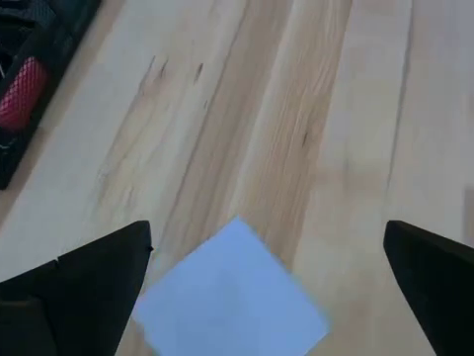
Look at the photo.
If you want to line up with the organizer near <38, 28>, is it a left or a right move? Left.
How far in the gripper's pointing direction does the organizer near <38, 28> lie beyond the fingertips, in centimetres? 12.6 centimeters.
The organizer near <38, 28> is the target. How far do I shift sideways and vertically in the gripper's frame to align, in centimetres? 14.0 centimeters left and 7.8 centimeters up.
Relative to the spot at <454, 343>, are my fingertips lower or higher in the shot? Higher.
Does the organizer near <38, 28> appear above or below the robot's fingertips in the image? Above.
